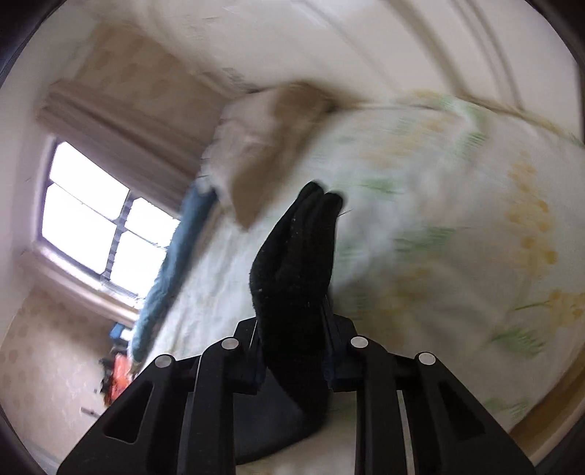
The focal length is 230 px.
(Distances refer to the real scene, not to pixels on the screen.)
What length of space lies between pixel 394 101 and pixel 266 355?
0.329m

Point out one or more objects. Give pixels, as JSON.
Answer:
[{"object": "pants", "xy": [296, 263]}, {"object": "window", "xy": [91, 219]}]

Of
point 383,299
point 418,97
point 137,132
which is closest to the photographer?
point 383,299

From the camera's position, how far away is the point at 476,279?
10.6 centimetres

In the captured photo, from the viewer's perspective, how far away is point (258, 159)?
0.436m

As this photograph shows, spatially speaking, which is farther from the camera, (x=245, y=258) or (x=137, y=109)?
(x=137, y=109)

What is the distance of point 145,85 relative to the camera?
0.995m

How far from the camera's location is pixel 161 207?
1.378 metres

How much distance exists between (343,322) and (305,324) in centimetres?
1.7

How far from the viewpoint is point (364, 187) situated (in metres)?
0.227

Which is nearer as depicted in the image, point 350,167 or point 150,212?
point 350,167

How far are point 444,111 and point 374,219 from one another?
14.6 centimetres

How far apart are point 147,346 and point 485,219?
1.498 m

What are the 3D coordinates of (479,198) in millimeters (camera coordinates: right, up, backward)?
(130, 33, -117)

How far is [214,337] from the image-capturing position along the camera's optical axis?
1.281 ft

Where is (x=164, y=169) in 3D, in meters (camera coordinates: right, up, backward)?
(-0.946, 0.549, -1.347)

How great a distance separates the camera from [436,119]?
172 millimetres

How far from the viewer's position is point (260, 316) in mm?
89
